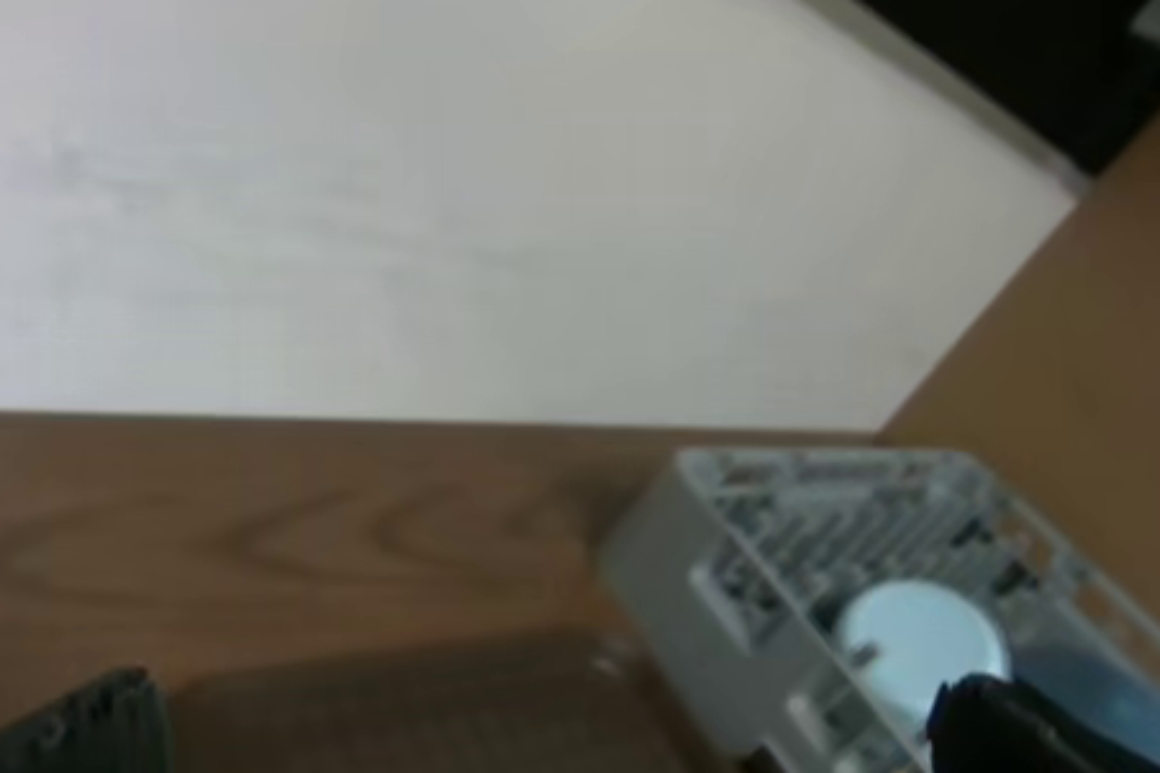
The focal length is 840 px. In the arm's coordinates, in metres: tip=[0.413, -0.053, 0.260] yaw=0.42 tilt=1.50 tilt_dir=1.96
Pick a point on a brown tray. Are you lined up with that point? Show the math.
Brown tray: at (417, 756)
Spot straight below the gripper: below the picture
Gap right in the picture ≈ 0.065 m
Gap up in the picture ≈ 0.199 m
Picture right, in the arm's axes = (cos(yaw), sin(yaw)) = (cos(0.42), sin(0.42)) = (0.913, 0.408)
Picture up, in the arm's axes = (-sin(yaw), cos(yaw)) = (-0.408, 0.913)
Move = gap right × picture right + gap up × picture up = 0.065 × (0.913, 0.408) + 0.199 × (-0.408, 0.913) = (-0.022, 0.208) m
Goal = tip + move = (0.413, -0.053) + (-0.022, 0.208) = (0.391, 0.155) m
Length of the move = √((-0.022)² + 0.208²) = 0.209 m
Lined up (within 0.02 m)? 0.209 ≥ 0.02, so no
